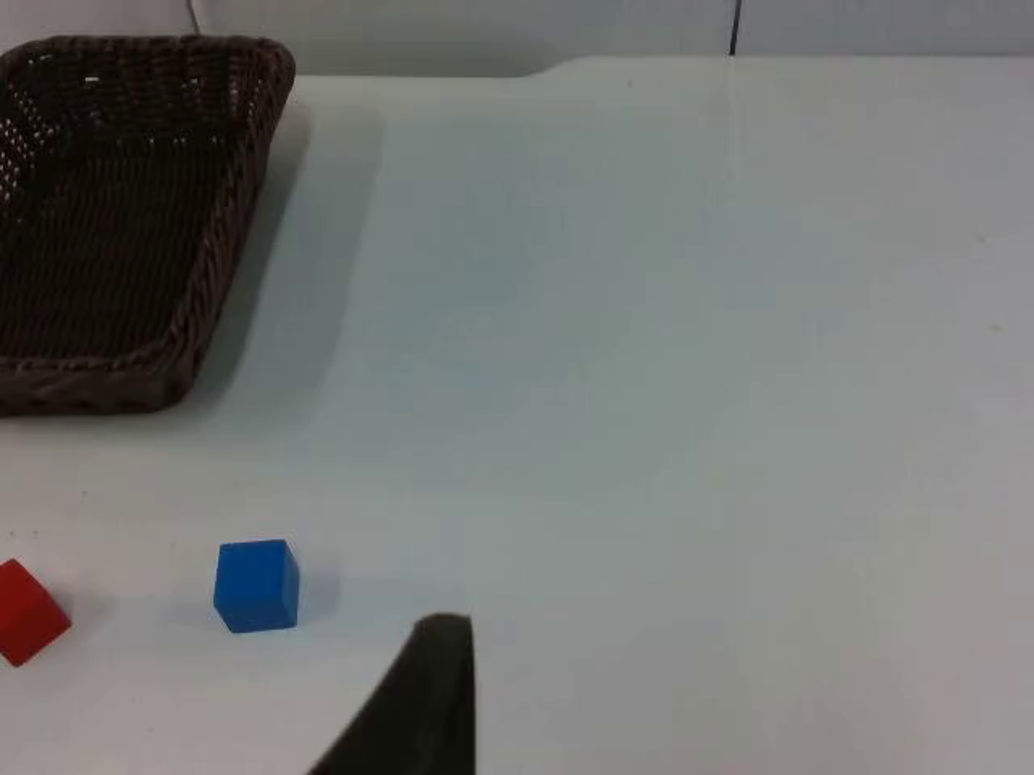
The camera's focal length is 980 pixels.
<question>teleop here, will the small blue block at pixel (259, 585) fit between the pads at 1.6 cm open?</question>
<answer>No.</answer>
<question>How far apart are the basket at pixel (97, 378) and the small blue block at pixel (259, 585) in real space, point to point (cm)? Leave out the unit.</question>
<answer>14.2</answer>
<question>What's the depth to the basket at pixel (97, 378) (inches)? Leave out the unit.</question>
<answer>18.8</answer>
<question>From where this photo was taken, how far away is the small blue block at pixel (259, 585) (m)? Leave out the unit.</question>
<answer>0.417</answer>
